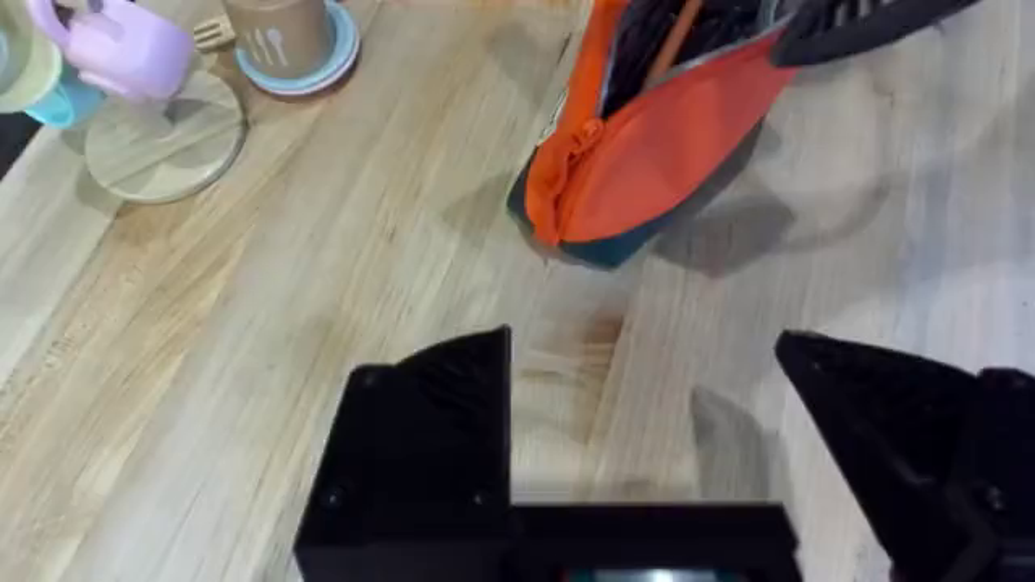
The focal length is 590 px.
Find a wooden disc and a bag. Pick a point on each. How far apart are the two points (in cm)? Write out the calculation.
Wooden disc: at (147, 133), depth ≈ 37.6 cm
Bag: at (657, 154), depth ≈ 28.9 cm
Offset in the image plane ≈ 30.6 cm
Depth offset = 37.6 − 28.9 = 8.7 cm
Straight-line distance = √(offset in the image plane² + depth offset²) = √(30.6² + 8.7²) = 31.8 cm
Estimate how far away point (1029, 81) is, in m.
0.373
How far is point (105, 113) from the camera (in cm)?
38.1
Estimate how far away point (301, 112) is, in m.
0.390
